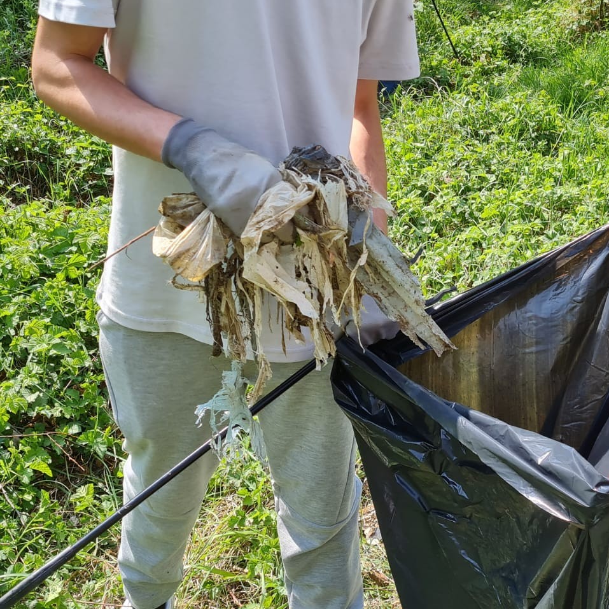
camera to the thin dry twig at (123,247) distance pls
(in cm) 137.9
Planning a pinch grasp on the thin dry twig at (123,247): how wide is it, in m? 0.004
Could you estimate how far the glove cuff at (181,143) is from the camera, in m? 1.328
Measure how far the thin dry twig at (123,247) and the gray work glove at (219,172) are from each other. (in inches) 6.9
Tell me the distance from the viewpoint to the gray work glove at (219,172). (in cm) 131.2
